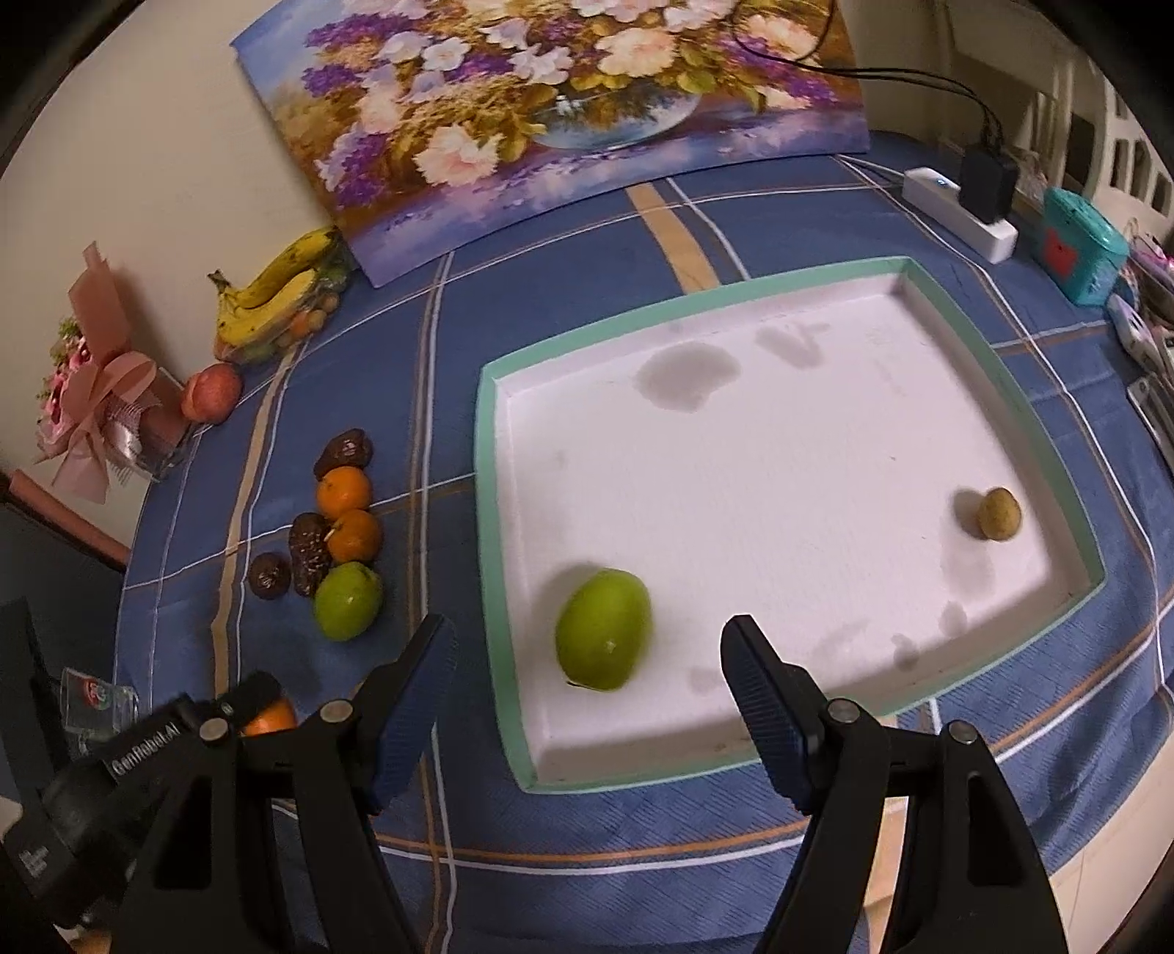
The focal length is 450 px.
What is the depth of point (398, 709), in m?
0.07
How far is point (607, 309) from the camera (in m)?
0.29
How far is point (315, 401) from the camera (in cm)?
36.5
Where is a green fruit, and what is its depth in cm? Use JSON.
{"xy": [604, 630], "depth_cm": 16.7}
